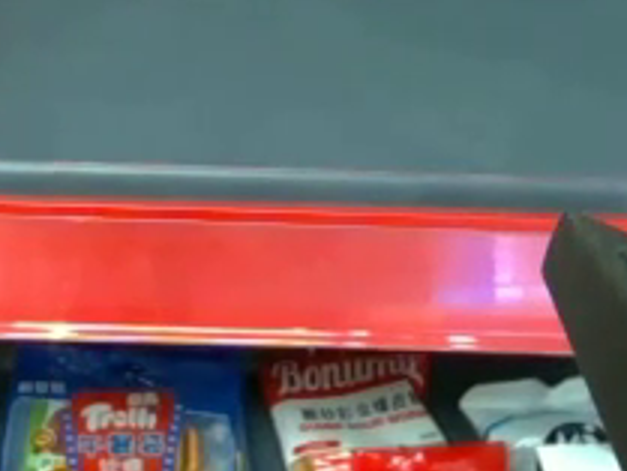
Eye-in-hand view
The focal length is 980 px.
**Which is at a greater distance from the camera, the point at (145, 310) or the point at (622, 19)?**
Looks like the point at (622, 19).

**Which is at a greater distance from the camera, the point at (592, 169) or the point at (445, 418)?**
Looks like the point at (445, 418).

**Which is at a greater distance from the camera, the point at (322, 22) or the point at (499, 253)?**
Looks like the point at (322, 22).

**Camera distance of the point at (448, 337) (millimeters)?**
The depth is 262 mm.

**Judging from the image, how far is the point at (592, 169) from the point at (499, 253) (millimeters)?**
Close to 36 mm.

**Any idea how far the point at (145, 310) is from the point at (622, 19) (millimeters)?**
About 187 mm.

